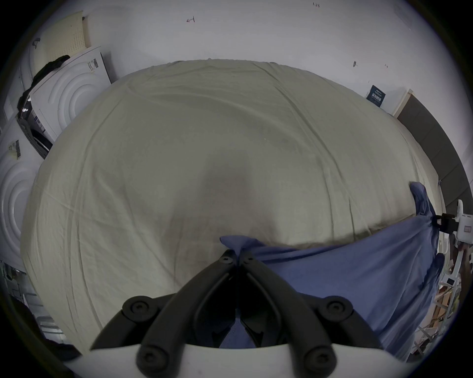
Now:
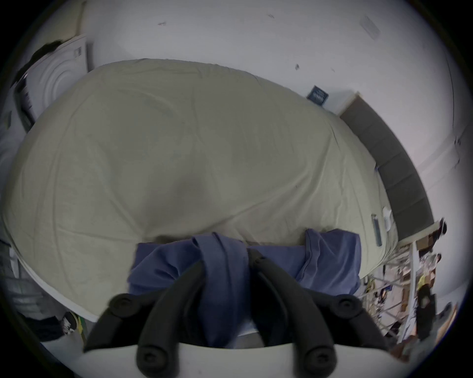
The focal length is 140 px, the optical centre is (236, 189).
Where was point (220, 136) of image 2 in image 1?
[342, 197]
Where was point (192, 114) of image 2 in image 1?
[283, 147]
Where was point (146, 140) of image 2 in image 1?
[210, 222]
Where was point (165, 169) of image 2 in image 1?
hidden
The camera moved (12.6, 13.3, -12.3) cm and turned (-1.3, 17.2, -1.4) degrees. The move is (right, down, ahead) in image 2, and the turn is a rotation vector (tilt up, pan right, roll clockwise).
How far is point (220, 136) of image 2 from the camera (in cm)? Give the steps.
Match in image 1: (342, 197)
Lens distortion: too large to triangulate
Depth by eye ~ 31.0 cm
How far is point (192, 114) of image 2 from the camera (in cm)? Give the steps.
Match in image 1: (283, 147)
Lens distortion: too large to triangulate
Depth by eye ~ 31.7 cm
